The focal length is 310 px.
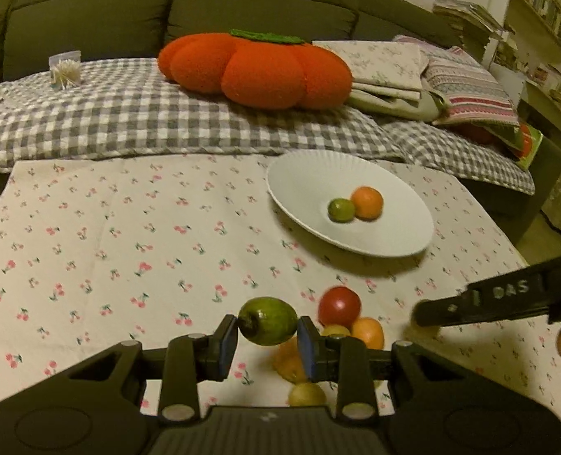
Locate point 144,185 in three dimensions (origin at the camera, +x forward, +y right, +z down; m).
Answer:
(0.360, -0.172, -0.056)

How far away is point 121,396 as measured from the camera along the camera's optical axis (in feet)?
0.187

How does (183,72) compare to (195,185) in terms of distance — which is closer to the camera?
(195,185)

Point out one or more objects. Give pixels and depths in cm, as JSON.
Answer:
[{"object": "white plate", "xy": [305, 180], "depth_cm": 39.5}, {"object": "green oval fruit", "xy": [269, 320], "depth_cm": 13.8}, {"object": "red tomato", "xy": [339, 304], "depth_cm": 24.1}, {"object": "small green fruit", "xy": [341, 210], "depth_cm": 35.6}]

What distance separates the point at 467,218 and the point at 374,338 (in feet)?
1.158

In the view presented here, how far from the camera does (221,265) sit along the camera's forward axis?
0.930ft

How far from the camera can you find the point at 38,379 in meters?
0.155

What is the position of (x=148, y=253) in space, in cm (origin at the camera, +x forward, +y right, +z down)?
(27.8, -12.8, 2.4)

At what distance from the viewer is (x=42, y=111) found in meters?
0.356

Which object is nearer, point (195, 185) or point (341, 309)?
point (341, 309)

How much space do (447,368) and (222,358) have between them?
76 millimetres

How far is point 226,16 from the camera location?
0.757 meters

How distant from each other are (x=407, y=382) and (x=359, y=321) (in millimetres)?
170

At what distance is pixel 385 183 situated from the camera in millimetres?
417

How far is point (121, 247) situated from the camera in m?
0.276

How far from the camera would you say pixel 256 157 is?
1.462ft

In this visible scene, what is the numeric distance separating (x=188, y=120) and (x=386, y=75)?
0.495 metres

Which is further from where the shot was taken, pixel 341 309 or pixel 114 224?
pixel 114 224
